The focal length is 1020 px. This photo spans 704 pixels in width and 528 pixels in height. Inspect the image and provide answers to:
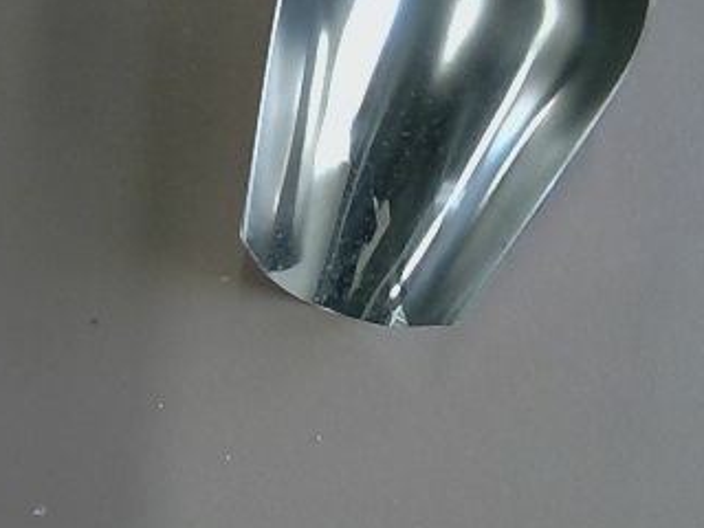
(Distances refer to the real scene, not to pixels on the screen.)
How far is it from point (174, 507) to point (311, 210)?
0.10m

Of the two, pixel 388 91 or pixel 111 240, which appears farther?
pixel 111 240

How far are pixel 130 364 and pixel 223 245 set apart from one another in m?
0.05

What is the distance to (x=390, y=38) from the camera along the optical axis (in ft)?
0.94

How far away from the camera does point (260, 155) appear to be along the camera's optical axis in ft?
0.94

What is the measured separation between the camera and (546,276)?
0.32 m

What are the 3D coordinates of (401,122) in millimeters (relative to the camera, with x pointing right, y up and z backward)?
(14, 40, -290)

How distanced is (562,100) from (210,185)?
106 millimetres

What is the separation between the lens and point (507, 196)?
0.966 feet

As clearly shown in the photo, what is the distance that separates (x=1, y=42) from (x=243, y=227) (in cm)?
9.6

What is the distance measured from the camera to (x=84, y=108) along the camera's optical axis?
308 millimetres

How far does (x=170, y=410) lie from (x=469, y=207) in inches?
4.36

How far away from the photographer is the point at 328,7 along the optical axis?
0.915 feet

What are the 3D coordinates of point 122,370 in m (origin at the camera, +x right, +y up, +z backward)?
(-0.072, -0.033, -0.312)

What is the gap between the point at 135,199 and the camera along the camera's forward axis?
31.0 cm

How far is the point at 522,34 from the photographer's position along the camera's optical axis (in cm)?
28.4

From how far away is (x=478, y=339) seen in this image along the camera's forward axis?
1.047 feet

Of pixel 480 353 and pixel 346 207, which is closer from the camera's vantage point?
pixel 346 207

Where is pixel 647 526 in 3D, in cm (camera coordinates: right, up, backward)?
(9.1, -8.2, -32.5)

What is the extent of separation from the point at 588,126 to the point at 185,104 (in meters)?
0.12
